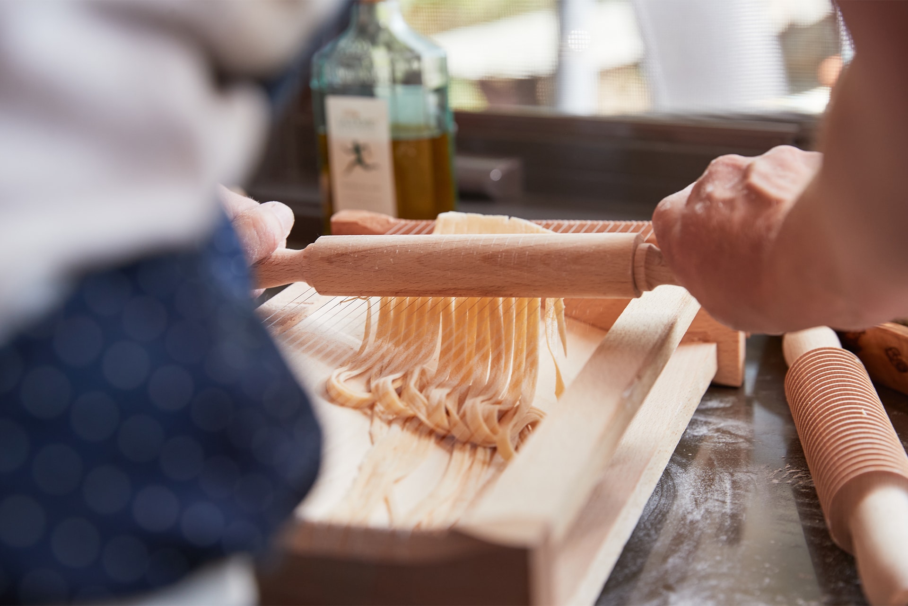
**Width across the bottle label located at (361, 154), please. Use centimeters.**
4.9 centimeters

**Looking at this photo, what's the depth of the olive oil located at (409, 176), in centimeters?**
101.5 centimeters

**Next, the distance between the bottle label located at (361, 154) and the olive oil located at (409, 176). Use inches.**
1.7 inches

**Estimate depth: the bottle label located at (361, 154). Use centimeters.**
102.4 centimeters

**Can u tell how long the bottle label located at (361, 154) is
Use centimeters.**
8.9 centimeters

